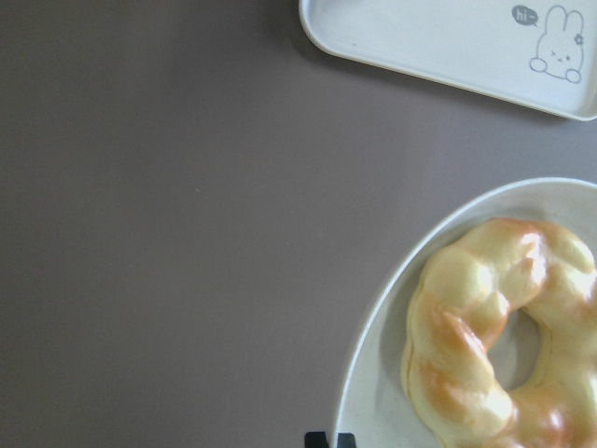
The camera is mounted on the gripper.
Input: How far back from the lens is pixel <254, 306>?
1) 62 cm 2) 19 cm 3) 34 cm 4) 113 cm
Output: 3
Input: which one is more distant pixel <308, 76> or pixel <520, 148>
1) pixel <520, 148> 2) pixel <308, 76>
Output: 1
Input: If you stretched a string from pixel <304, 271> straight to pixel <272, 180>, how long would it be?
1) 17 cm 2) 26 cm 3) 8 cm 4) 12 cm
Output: 3
